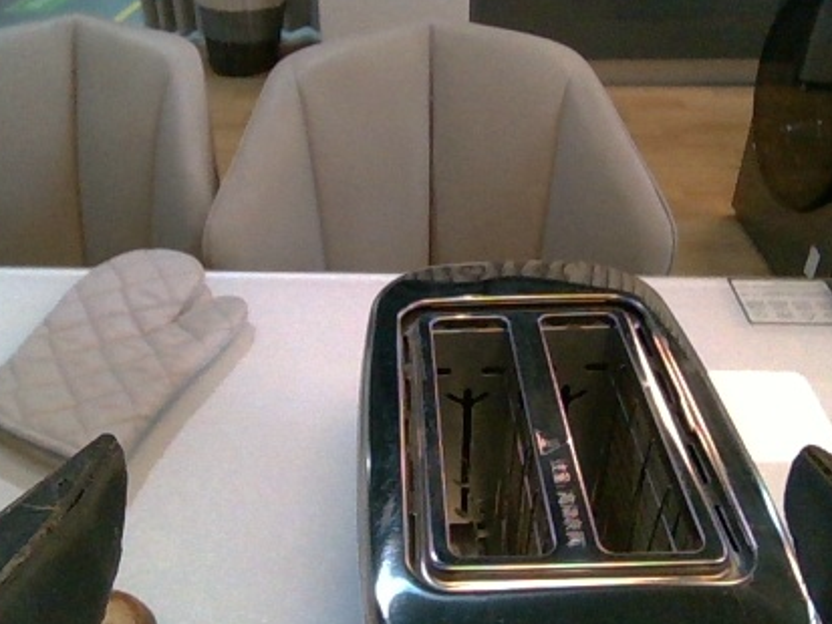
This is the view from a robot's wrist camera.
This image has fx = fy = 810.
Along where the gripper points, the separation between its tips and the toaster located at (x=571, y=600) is 3.8 inches.
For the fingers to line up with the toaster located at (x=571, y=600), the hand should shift 2.0 inches right.
